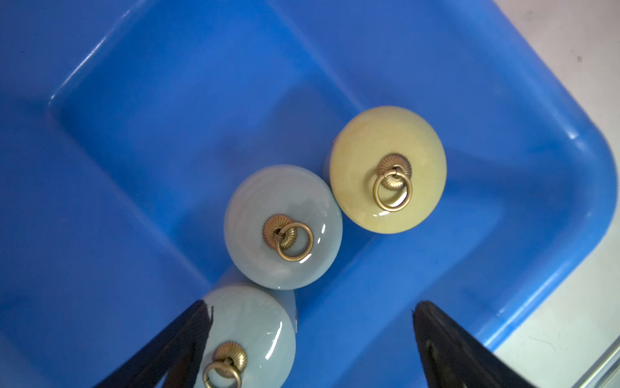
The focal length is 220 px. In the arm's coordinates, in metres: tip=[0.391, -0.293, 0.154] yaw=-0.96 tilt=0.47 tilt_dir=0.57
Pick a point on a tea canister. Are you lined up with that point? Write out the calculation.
Tea canister: at (384, 167)
Going straight down, the gripper lands at: (309, 271)
Gap right in the picture ≈ 0.047 m
Gap up in the picture ≈ 0.064 m
Picture right, in the arm's axes = (cos(yaw), sin(yaw)) = (cos(-0.96), sin(-0.96)) = (0.574, -0.819)
Picture up, in the arm's axes = (-sin(yaw), cos(yaw)) = (0.819, 0.574)
Move = gap right × picture right + gap up × picture up = 0.047 × (0.574, -0.819) + 0.064 × (0.819, 0.574) = (0.079, -0.002) m
New position = tip + move = (0.391, -0.293) + (0.079, -0.002) = (0.470, -0.295) m
Distance to move = √(0.079² + (-0.002)²) = 0.079 m
Lined up (within 0.02 m)? 0.079 ≥ 0.02, so no
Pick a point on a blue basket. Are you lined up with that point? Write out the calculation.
Blue basket: at (214, 89)
Going straight down, the gripper lands at: (309, 271)
Gap right in the picture ≈ -0.098 m
Gap up in the picture ≈ 0.149 m
Picture right, in the arm's axes = (cos(yaw), sin(yaw)) = (cos(-0.96), sin(-0.96)) = (0.574, -0.819)
Picture up, in the arm's axes = (-sin(yaw), cos(yaw)) = (0.819, 0.574)
Move = gap right × picture right + gap up × picture up = -0.098 × (0.574, -0.819) + 0.149 × (0.819, 0.574) = (0.066, 0.166) m
New position = tip + move = (0.391, -0.293) + (0.066, 0.166) = (0.457, -0.127) m
Distance to move = √(0.066² + 0.166²) = 0.179 m
Lined up (within 0.02 m)? 0.179 ≥ 0.02, so no
